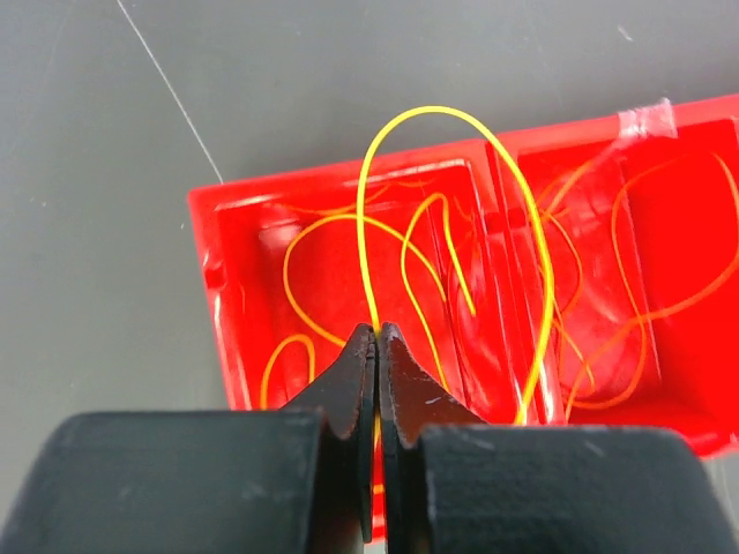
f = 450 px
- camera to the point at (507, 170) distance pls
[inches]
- 7.3 inches
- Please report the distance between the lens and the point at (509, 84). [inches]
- 10.4 inches
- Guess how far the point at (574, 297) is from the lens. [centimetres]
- 26.5 centimetres
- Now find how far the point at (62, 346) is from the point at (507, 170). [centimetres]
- 24.4 centimetres
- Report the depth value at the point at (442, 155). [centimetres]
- 18.3 centimetres
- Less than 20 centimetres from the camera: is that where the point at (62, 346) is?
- nope
